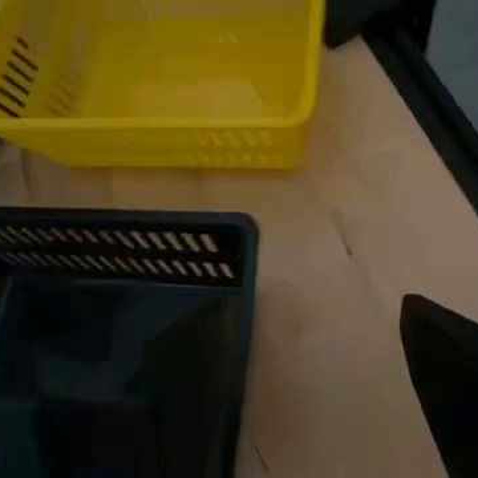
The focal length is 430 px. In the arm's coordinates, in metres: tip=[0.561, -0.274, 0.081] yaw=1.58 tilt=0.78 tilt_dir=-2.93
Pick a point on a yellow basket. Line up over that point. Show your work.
Yellow basket: at (110, 81)
Where the gripper would land: (346, 357)
Offset right in the picture: about -0.121 m
Offset up in the picture: about 0.153 m
Picture right, in the arm's axes = (cos(yaw), sin(yaw)) = (cos(1.58), sin(1.58)) = (-0.009, 1.000)
Picture up, in the arm's axes = (-sin(yaw), cos(yaw)) = (-1.000, -0.009)
Move = offset right * picture right + offset up * picture up = -0.121 * (-0.009, 1.000) + 0.153 * (-1.000, -0.009) = (-0.152, -0.122) m
Goal = tip + move = (0.561, -0.274) + (-0.152, -0.122) = (0.409, -0.396) m
Length of the move = sqrt((-0.152)^2 + (-0.122)^2) = 0.195 m
Lined up before the move (within 0.02 m)? 0.195 >= 0.02, so no
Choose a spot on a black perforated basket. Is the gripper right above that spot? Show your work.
Black perforated basket: at (72, 312)
Where the gripper would land: (346, 357)
Offset right in the picture: about -0.129 m
Offset up in the picture: about 0.025 m
Picture right, in the arm's axes = (cos(yaw), sin(yaw)) = (cos(1.58), sin(1.58)) = (-0.009, 1.000)
Picture up, in the arm's axes = (-sin(yaw), cos(yaw)) = (-1.000, -0.009)
Move = offset right * picture right + offset up * picture up = -0.129 * (-0.009, 1.000) + 0.025 * (-1.000, -0.009) = (-0.024, -0.129) m
Goal = tip + move = (0.561, -0.274) + (-0.024, -0.129) = (0.537, -0.403) m
Length of the move = sqrt((-0.024)^2 + (-0.129)^2) = 0.131 m
Lined up (within 0.02 m)? 0.131 >= 0.02, so no
